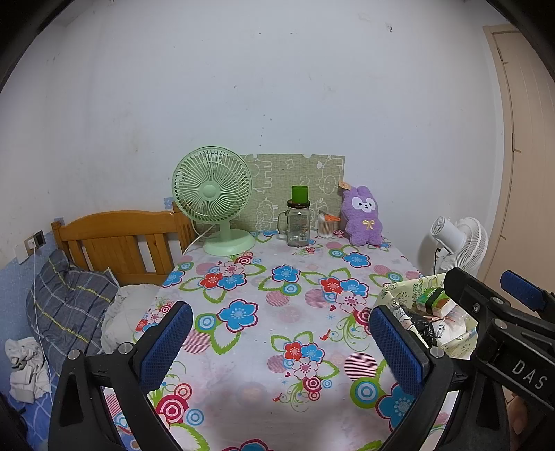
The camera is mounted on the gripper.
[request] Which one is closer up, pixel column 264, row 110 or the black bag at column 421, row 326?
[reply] It looks like the black bag at column 421, row 326 is nearer.
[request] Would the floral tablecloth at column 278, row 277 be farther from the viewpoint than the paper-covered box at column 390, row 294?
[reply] yes
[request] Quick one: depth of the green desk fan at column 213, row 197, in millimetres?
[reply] Estimated at 511 mm.
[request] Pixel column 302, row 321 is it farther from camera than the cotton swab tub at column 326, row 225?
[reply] no
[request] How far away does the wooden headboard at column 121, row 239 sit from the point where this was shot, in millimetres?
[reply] Roughly 745 mm.
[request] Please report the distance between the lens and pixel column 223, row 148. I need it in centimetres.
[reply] Its depth is about 47.7 cm.
